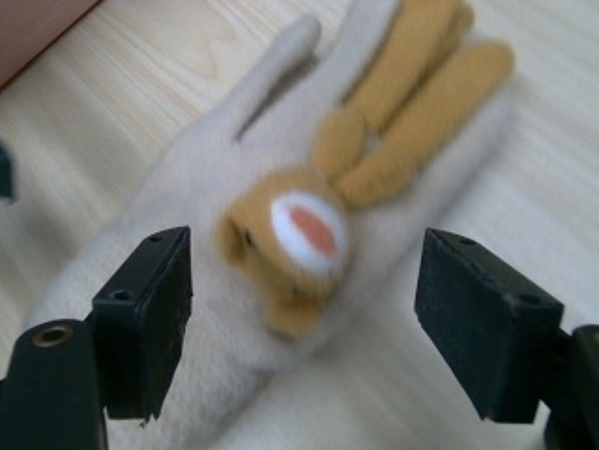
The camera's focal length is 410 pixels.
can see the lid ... No
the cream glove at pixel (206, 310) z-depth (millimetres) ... 127
